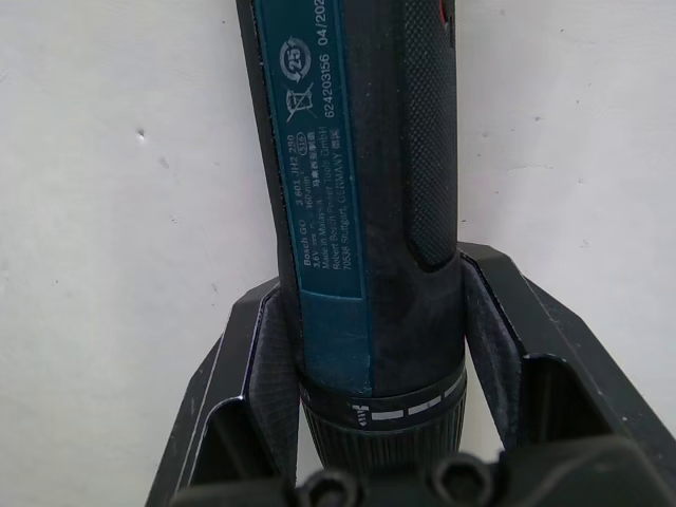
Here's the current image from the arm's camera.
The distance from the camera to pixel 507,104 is 0.094 m.
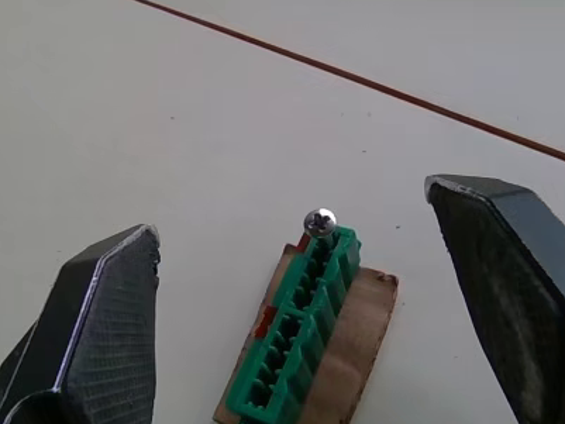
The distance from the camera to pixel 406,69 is 0.150 m.
